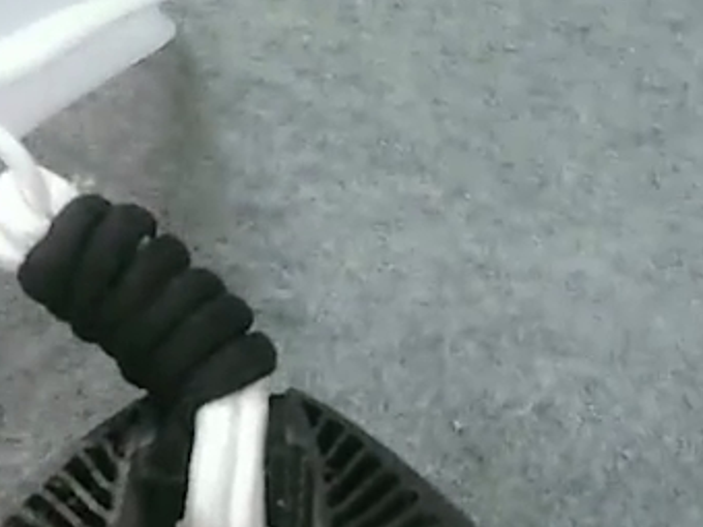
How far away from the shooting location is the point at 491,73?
13.77 inches

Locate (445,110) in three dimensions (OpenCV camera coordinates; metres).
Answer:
(0.033, -0.054, 0.337)

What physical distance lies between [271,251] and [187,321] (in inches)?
6.56

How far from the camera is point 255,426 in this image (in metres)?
0.12

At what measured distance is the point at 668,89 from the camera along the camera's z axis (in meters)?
0.37

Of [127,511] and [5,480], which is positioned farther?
[5,480]

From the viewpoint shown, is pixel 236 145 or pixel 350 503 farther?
pixel 236 145

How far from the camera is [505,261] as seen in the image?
314 mm

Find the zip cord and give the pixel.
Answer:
[139, 298]

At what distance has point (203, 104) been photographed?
1.027 ft

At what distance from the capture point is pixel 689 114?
0.36 metres

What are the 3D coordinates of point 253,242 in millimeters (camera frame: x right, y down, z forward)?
(-31, -7, 294)

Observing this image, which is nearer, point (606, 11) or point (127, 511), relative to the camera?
point (127, 511)

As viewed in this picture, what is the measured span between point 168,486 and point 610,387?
0.21 meters

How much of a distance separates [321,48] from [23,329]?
14.6 cm

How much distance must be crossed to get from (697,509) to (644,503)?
17mm

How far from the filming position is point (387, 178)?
1.042 ft

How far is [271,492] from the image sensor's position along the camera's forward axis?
4.83 inches
